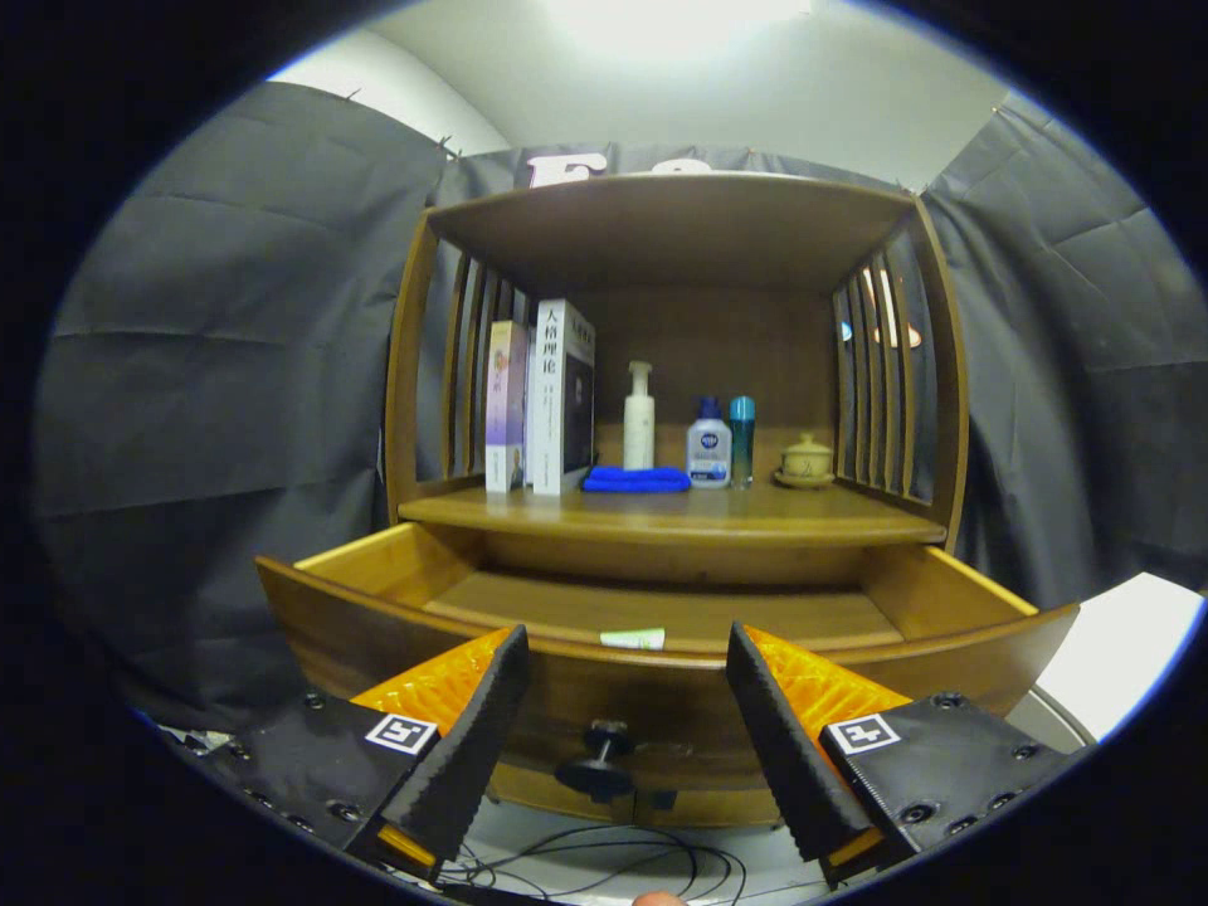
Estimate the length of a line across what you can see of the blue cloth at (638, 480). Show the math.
Actual size ≈ 13.1 cm
Opposite edges: (585, 478), (690, 482)
Size in the image = √((690 - 585)² + (482 - 478)²) = 105 px
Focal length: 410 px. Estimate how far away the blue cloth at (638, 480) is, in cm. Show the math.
Depth = focal length · actual size / size in the image = 410 · 13.1 / 105 = 51.2 cm
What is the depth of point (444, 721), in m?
0.074
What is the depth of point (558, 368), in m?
0.471
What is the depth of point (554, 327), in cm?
47.0
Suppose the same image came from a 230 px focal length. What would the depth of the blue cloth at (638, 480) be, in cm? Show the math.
Depth = focal length · actual size / size in the image = 230 · 13.1 / 105 = 28.7 cm
